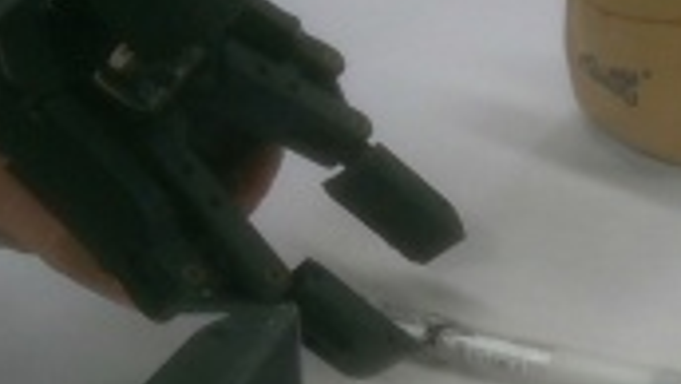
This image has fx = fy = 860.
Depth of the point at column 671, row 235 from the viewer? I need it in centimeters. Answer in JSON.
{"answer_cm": 26.7}

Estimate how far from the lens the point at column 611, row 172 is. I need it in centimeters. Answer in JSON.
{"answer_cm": 30.4}

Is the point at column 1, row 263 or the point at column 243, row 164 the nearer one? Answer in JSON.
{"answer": "point at column 243, row 164"}

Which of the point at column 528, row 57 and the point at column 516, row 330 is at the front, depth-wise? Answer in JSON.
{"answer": "point at column 516, row 330"}

